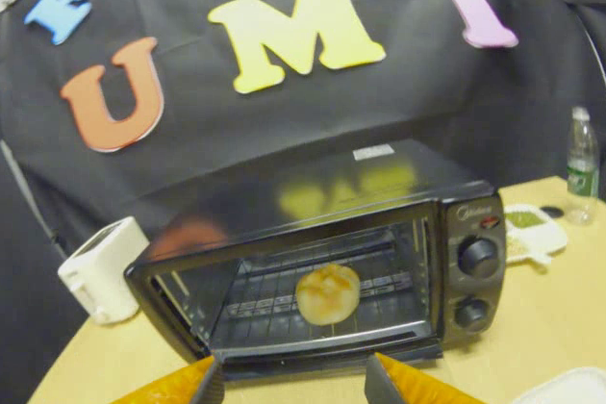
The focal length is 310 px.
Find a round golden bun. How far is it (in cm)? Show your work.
Pixel: (327, 293)
Opposite edges: (298, 306), (358, 283)
Size in pixels = √((358 − 298)² + (306 − 283)²) = 64 px
Actual size ≈ 7.4 cm
Distance from the camera = focal length × actual size ÷ size in pixels = 310 × 7.4 ÷ 64 = 35.8 cm
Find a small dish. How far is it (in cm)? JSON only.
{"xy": [530, 227], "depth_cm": 39.3}
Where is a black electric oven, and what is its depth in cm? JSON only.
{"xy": [477, 222], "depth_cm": 20.8}
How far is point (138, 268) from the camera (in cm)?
25.3
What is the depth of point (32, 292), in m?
0.586
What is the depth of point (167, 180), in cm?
71.2
